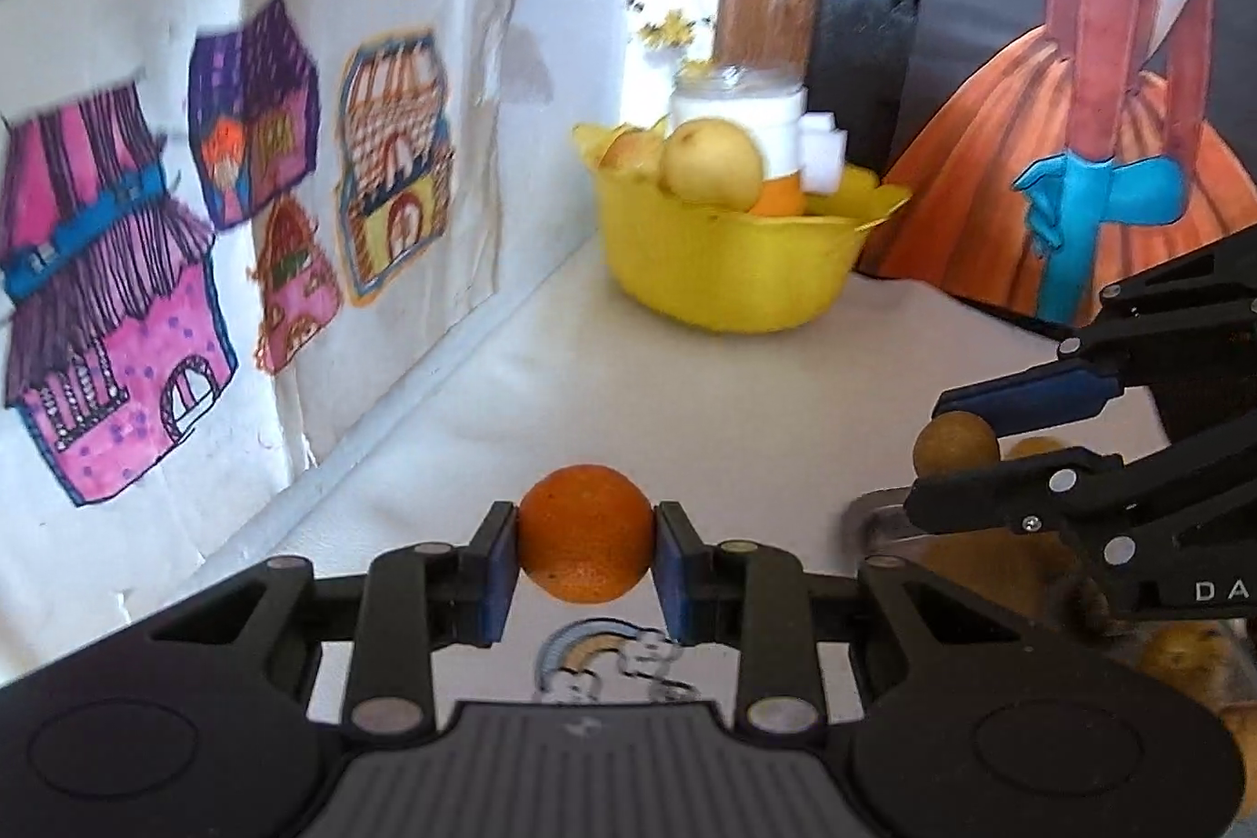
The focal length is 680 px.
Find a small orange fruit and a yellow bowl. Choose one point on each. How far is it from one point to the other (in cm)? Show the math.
Small orange fruit: at (588, 533), depth ≈ 13.5 cm
Yellow bowl: at (724, 273), depth ≈ 37.2 cm
Offset in the image plane ≈ 11.5 cm
Depth offset = 37.2 - 13.5 = 23.7 cm
Total distance = sqrt(offset in the image plane^2 + depth offset^2) = sqrt(11.5^2 + 23.7^2) = 26.3 cm
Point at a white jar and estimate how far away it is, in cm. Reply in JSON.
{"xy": [738, 114], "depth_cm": 35.4}
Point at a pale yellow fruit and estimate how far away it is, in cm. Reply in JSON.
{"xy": [711, 159], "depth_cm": 32.5}
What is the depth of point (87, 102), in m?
0.123
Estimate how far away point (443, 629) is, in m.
0.100
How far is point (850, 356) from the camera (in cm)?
41.5
